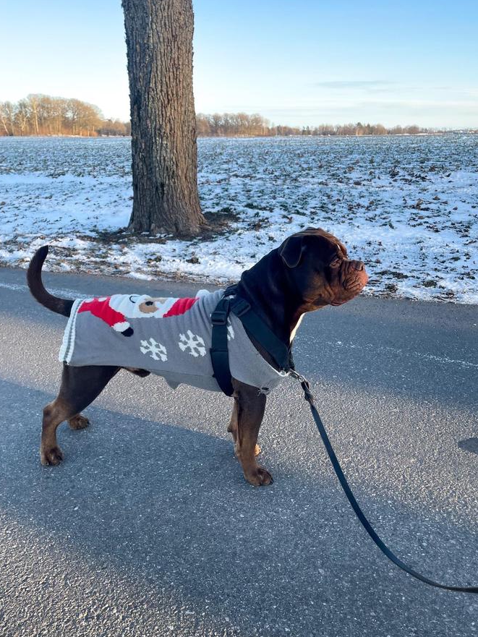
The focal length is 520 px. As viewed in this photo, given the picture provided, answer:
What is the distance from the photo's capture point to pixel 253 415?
9.27ft

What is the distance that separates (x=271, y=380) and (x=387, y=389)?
153 cm

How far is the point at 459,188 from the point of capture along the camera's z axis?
42.0 feet

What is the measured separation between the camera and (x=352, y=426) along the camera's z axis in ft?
11.4

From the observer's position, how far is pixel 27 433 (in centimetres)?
345

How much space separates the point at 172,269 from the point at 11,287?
2.13 m

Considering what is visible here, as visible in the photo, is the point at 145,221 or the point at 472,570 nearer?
the point at 472,570

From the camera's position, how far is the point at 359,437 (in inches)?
132

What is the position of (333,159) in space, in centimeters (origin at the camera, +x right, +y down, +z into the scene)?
(379, -636, 2068)

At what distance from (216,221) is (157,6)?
146 inches

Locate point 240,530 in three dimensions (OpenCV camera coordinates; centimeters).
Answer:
(1, 104, 257)

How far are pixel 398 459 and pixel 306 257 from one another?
1356 millimetres

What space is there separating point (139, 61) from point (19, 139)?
55152 millimetres

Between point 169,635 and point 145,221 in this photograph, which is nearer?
point 169,635

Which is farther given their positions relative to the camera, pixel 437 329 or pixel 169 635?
pixel 437 329

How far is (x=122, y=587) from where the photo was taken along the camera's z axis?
2.24 m

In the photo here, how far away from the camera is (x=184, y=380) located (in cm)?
292

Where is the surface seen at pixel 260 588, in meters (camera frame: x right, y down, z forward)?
(0.09, 1.15, 2.24)

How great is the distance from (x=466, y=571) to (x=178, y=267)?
583 cm

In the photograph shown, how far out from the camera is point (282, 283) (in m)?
2.82

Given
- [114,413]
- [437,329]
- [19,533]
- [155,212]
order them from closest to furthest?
1. [19,533]
2. [114,413]
3. [437,329]
4. [155,212]

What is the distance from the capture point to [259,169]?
17574 millimetres

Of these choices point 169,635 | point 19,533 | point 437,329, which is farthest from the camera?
point 437,329
